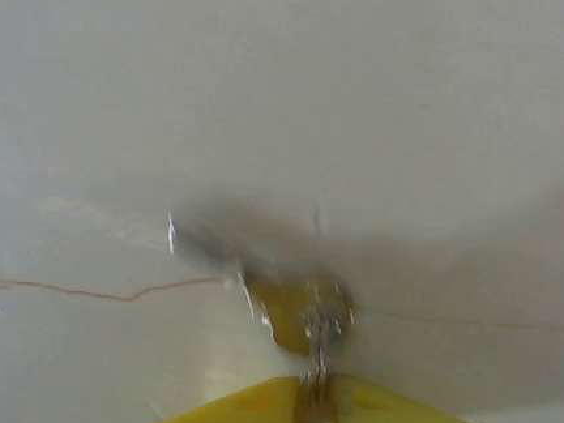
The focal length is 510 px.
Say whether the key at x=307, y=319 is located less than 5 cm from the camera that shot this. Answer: no
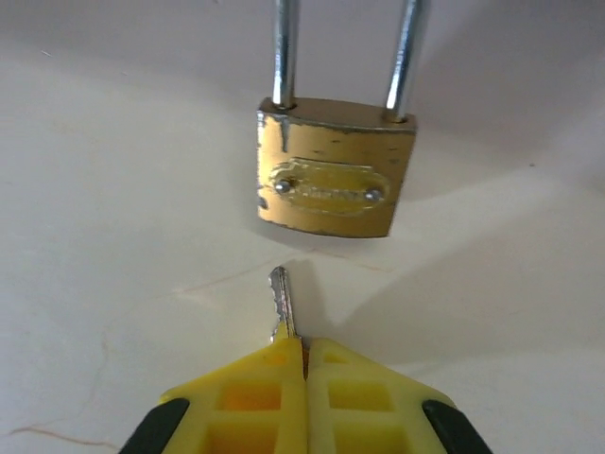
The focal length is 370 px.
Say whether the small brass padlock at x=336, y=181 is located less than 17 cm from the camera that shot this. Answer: yes
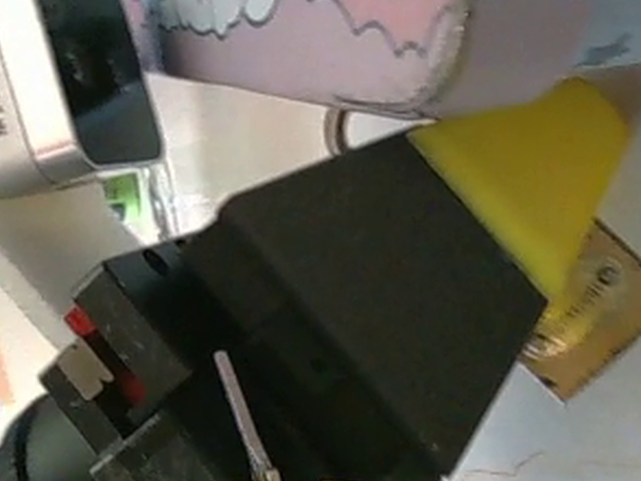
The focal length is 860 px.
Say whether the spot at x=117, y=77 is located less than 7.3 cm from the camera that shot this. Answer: no
